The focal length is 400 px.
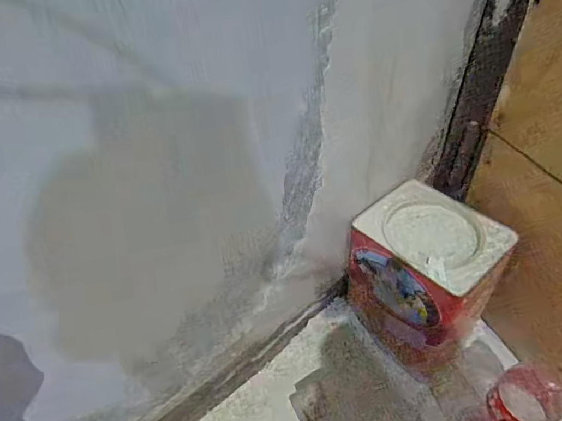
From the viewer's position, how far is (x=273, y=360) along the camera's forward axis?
0.606 m

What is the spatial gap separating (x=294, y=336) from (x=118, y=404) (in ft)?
0.922

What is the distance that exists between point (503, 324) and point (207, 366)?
421 millimetres

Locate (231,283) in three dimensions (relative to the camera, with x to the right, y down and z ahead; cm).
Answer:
(-5.4, 7.9, 42.9)

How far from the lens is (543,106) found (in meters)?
0.413

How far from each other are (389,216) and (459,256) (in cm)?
10.0

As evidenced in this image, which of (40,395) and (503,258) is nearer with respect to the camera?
(40,395)

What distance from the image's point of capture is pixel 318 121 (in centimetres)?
38.2

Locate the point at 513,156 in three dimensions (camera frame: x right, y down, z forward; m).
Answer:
(0.275, -0.064, 0.472)

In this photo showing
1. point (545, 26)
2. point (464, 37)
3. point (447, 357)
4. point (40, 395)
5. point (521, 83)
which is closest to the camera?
point (40, 395)

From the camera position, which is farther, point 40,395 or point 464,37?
point 464,37

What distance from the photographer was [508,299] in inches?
21.70

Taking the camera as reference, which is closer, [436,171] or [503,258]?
[503,258]

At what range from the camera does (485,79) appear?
482mm

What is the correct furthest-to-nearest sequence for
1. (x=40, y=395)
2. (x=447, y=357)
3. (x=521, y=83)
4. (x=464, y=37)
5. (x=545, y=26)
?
(x=447, y=357)
(x=464, y=37)
(x=521, y=83)
(x=545, y=26)
(x=40, y=395)

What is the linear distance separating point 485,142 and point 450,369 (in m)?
0.318

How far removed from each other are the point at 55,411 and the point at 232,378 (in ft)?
0.809

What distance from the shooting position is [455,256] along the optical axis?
0.476 m

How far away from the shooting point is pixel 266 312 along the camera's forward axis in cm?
52.0

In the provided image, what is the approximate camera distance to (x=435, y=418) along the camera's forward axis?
1.760ft

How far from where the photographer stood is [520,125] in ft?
1.476

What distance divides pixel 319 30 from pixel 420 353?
46.6cm

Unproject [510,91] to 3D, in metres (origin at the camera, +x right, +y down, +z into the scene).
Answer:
(0.261, -0.135, 0.453)
